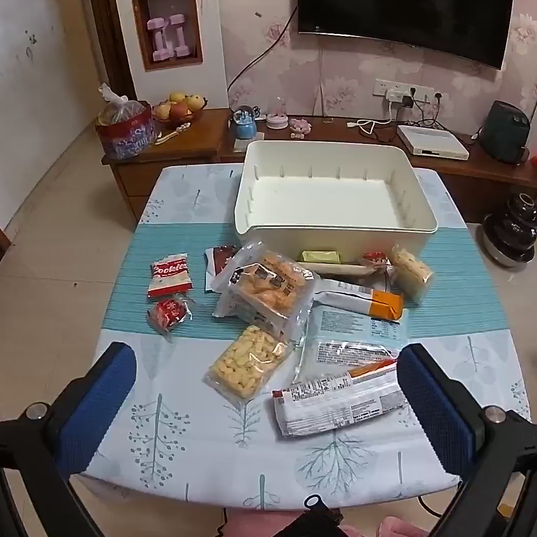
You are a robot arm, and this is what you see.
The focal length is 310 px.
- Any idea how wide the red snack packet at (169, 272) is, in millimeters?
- about 61 millimeters
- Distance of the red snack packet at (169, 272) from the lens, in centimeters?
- about 48.8 centimeters
